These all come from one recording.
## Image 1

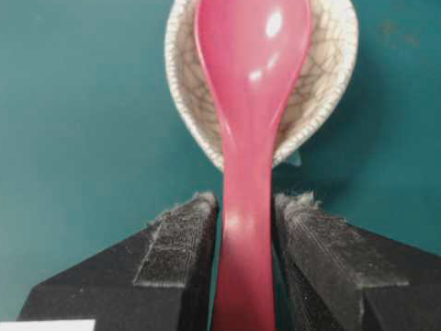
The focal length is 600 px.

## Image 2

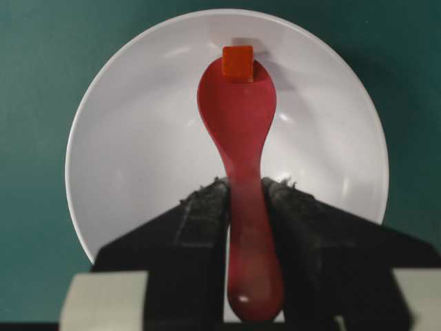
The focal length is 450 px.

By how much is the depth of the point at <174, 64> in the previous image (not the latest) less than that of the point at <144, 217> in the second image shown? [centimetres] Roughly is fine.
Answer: 6 cm
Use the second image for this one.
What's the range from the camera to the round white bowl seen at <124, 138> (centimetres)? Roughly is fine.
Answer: about 24 cm
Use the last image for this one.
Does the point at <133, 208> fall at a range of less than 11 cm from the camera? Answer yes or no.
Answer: no
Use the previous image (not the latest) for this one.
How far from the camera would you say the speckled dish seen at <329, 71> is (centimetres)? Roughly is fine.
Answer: about 20 cm
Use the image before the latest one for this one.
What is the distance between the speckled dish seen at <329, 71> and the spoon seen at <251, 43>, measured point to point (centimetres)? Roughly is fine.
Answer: about 3 cm
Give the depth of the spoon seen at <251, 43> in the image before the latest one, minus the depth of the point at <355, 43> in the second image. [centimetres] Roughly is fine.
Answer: -6 cm
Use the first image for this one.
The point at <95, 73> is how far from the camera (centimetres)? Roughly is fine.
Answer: about 22 cm
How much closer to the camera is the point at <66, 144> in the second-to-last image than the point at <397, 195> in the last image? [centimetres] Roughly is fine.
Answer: 6 cm
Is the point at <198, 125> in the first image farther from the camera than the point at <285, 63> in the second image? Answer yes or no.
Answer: no
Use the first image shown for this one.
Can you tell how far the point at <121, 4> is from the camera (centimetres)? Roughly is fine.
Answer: about 23 cm
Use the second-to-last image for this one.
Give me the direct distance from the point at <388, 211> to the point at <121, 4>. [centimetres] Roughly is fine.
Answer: about 13 cm
